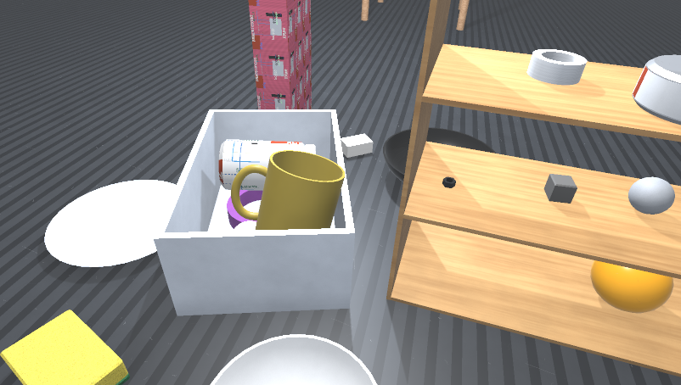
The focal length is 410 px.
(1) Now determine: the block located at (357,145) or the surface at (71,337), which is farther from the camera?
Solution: The block located at (357,145).
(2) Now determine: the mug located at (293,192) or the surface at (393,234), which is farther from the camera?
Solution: The surface at (393,234).
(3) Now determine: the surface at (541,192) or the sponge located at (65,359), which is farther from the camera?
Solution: The surface at (541,192).
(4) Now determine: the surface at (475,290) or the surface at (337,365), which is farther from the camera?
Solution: The surface at (475,290).
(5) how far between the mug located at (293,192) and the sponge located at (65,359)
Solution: 27.0 centimeters.
